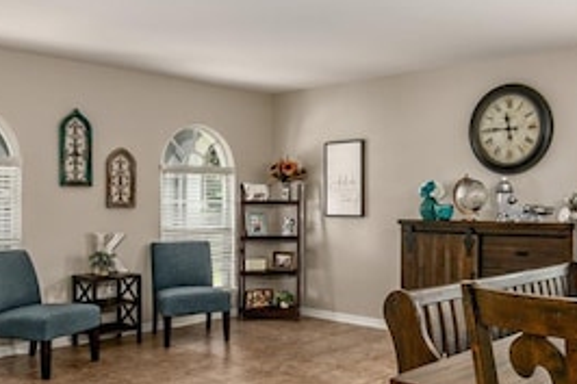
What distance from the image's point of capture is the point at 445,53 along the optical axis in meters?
5.32

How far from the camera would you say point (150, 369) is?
4.99 metres

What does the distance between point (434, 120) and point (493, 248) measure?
4.90 ft

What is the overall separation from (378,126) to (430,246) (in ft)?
5.11

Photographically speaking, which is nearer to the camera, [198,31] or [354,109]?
[198,31]

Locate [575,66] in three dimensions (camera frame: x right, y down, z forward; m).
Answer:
(2.27, -0.99, 4.96)

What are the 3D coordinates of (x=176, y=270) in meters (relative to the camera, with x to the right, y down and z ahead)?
(-0.99, 0.72, 6.27)

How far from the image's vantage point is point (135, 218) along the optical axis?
20.8ft

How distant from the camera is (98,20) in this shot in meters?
4.62

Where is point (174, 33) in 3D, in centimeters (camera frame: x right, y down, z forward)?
(-79, -114, 489)

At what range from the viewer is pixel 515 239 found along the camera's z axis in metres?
4.84

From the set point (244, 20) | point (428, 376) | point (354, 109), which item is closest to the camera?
point (428, 376)

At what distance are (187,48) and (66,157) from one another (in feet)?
4.81

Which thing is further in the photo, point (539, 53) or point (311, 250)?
point (311, 250)

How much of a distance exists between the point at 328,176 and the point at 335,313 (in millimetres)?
1424

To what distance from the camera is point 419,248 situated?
5.46 metres

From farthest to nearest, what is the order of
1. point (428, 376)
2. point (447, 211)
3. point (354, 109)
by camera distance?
point (354, 109) → point (447, 211) → point (428, 376)

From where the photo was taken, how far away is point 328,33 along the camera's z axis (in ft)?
15.7

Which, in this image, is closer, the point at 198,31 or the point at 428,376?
the point at 428,376

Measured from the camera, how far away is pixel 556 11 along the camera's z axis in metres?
4.06

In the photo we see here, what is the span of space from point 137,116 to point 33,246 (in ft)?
4.89

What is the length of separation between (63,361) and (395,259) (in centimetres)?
297

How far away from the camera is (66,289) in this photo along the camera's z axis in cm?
590
